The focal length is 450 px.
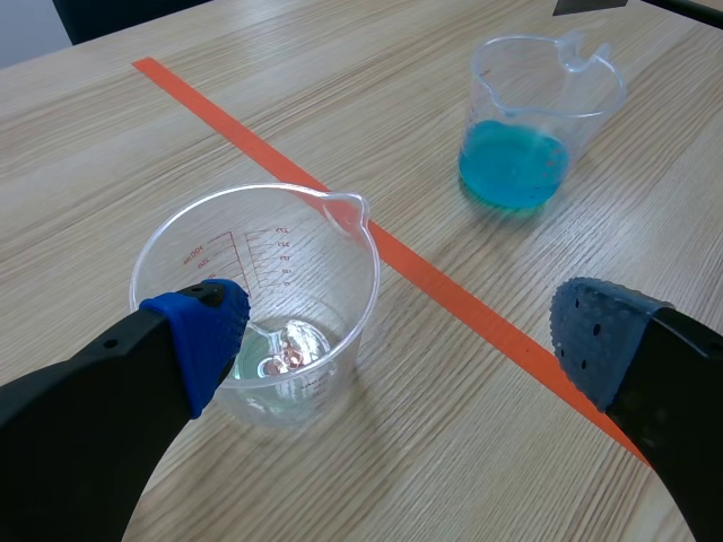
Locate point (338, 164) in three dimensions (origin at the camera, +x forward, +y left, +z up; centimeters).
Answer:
(33.8, 2.1, 8.8)

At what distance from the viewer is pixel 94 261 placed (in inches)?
10.78

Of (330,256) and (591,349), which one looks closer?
(591,349)

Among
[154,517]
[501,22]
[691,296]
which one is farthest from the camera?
[501,22]

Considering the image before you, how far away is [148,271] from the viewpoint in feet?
0.55

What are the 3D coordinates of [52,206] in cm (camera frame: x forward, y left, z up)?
(29.9, 21.3, 5.0)

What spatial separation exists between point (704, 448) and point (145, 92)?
439 millimetres

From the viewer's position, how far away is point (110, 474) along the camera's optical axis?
0.242ft

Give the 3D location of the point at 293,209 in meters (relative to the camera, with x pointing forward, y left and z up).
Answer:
(0.196, 0.032, 0.031)

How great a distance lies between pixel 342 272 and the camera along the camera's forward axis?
21.8cm

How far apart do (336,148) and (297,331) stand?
0.549 ft

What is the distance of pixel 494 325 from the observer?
25.9cm

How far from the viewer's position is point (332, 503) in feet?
0.66

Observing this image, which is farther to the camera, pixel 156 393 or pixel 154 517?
pixel 154 517

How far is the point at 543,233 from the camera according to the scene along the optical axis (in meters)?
0.31

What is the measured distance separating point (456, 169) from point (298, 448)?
0.23 metres

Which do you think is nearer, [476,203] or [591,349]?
[591,349]

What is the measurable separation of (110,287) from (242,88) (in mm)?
221

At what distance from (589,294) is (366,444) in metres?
0.15

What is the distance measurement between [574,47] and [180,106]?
0.31 meters

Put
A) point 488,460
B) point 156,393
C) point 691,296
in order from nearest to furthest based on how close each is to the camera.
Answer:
point 156,393 < point 488,460 < point 691,296

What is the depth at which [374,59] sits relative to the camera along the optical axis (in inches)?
17.03

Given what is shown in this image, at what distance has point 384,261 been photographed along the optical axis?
0.28 metres
